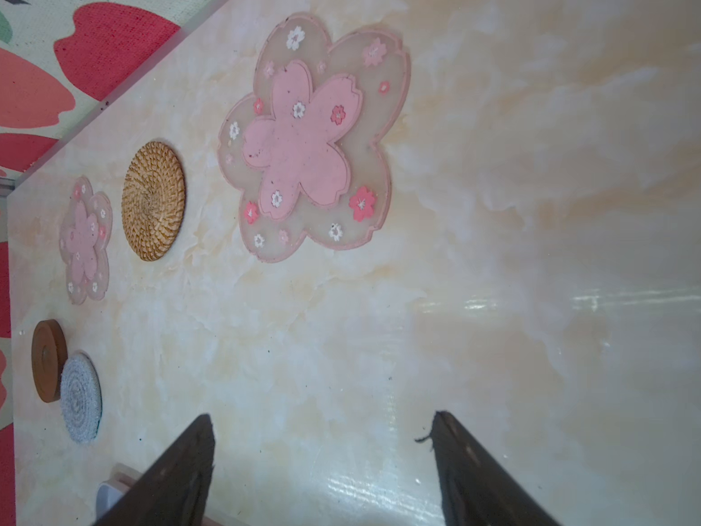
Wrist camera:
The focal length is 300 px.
- How far off are the gripper fingertips from the rattan coaster near (154, 188)? Roughly is fine. Say it as you would aloud.
- two hundred seventy-eight millimetres
- Where is the grey crocheted coaster near (80, 383) left-right relative to the gripper fingers, and how far? Roughly is fine. Say it as you would aloud.
- left by three hundred four millimetres
- left or right of the jaws: the flower coaster near (301, 156)
- left
